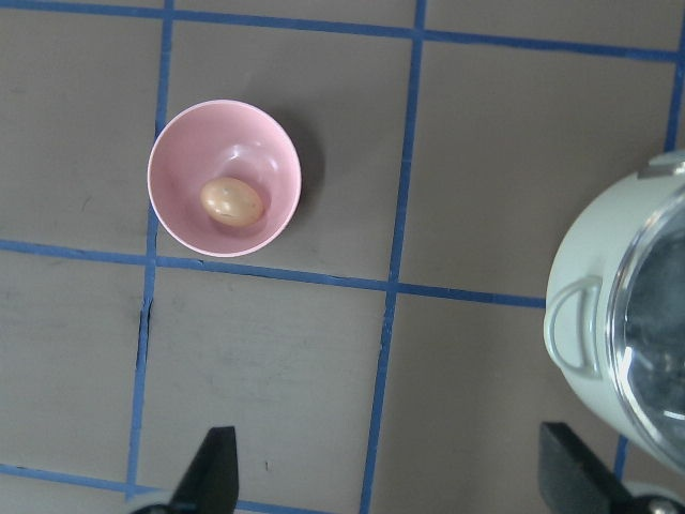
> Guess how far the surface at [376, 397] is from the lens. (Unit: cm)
~49.0 centimeters.
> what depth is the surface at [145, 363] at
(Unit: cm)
~50.0 centimeters.
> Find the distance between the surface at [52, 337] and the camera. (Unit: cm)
~50.4 centimeters.
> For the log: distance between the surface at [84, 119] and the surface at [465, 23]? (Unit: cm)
~38.0 centimeters.
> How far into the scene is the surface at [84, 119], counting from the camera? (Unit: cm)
~48.8 centimeters.
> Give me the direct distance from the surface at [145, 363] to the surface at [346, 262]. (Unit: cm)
~22.8 centimeters.
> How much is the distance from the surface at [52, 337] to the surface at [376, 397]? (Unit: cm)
~33.4 centimeters.
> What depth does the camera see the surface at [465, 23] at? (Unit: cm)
~46.2 centimeters.
